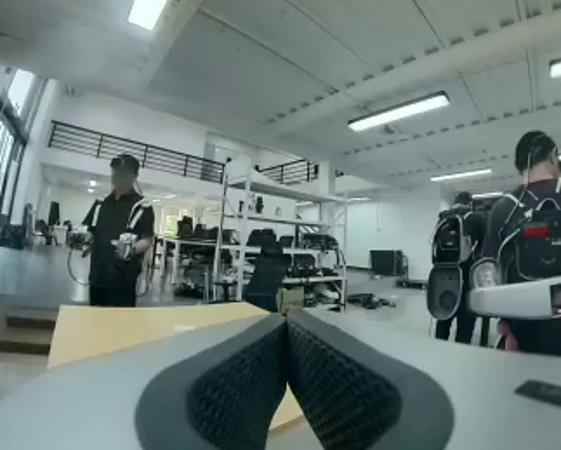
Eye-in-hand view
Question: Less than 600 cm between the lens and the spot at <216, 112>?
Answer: Yep.

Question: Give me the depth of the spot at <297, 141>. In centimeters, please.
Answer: It's roughly 410.2 cm from the lens.

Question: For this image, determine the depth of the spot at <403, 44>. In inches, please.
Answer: About 71.9 in.

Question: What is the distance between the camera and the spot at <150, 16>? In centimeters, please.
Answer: Roughly 127.6 cm from the viewpoint.

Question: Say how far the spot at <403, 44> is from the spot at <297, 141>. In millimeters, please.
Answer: Straight line: 2420 mm.

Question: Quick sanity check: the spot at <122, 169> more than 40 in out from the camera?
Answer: Yep.

